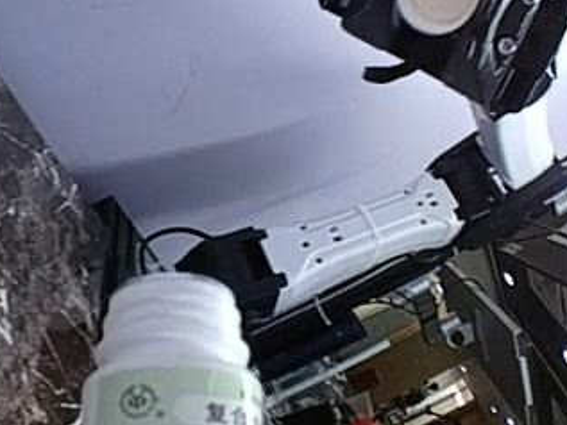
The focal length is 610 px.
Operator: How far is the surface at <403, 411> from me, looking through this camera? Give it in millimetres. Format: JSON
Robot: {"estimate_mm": 4175}
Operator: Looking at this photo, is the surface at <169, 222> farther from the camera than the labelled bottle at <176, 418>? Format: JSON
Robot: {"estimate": true}
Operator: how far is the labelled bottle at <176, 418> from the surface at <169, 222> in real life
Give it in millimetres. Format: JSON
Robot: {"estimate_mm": 696}
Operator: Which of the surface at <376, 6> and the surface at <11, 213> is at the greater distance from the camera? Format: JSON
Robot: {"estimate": "surface at <11, 213>"}
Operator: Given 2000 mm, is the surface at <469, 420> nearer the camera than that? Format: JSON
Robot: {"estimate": false}
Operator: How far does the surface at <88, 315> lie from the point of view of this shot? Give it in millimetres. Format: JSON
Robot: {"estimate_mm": 505}
